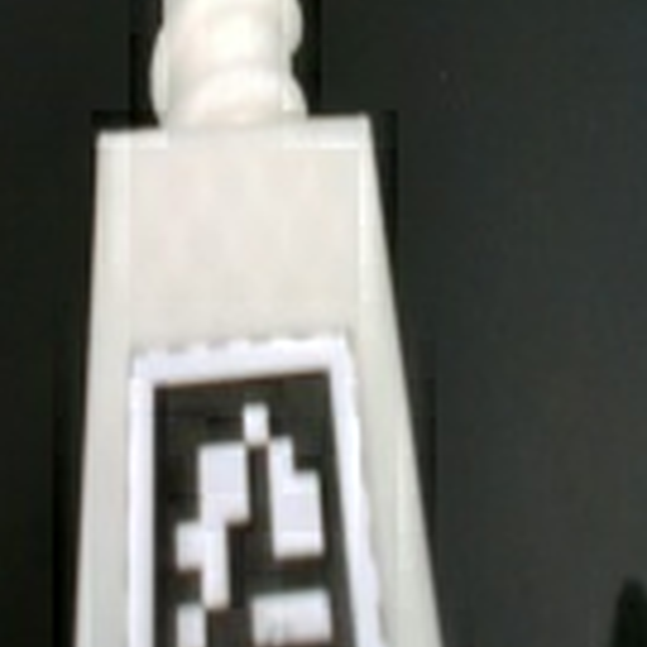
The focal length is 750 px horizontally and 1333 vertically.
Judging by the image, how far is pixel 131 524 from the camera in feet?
0.244

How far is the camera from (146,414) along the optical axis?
0.259 ft

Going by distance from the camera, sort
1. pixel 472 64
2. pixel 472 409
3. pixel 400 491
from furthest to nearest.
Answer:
pixel 472 64
pixel 472 409
pixel 400 491

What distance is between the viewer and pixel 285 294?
8.6 centimetres

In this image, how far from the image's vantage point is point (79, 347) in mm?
123

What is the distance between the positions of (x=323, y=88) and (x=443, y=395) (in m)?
0.044

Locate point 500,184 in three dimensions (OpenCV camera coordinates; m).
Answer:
(0.033, -0.015, 0.144)

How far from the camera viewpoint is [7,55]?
0.145 m

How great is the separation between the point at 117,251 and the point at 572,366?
3.14 inches

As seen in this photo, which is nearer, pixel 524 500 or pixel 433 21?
pixel 524 500

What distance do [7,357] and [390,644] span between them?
77 millimetres

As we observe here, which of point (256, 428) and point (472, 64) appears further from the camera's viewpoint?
point (472, 64)

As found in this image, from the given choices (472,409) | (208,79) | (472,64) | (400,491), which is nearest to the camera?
(400,491)

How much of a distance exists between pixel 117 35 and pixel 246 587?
0.096m

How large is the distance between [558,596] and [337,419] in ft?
0.170

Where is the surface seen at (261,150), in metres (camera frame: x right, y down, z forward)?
(-0.008, -0.012, 0.093)

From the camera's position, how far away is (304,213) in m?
0.090

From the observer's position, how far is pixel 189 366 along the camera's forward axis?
81 millimetres

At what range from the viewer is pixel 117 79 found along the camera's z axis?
0.476ft

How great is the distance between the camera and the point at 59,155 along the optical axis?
13.7 cm

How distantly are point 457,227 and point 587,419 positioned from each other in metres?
0.028

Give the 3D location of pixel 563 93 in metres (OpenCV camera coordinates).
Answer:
(0.047, -0.026, 0.153)
